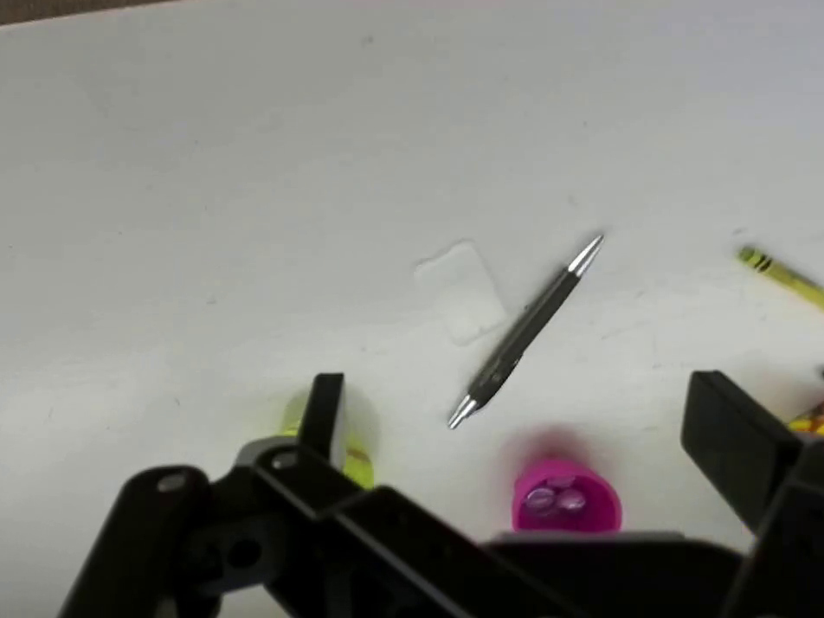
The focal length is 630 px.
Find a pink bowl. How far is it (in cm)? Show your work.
Position in the image: (596, 519)
Opposite edges: (514, 493), (618, 497)
Size in the image = sqrt((618 - 514)^2 + (497 - 493)^2) = 104 px
True size: about 5.5 cm
Depth = focal length * true size / size in the image = 630 * 5.5 / 104 = 33.3 cm
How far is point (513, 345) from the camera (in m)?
0.351
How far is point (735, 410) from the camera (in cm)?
13.5
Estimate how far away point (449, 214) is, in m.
0.341
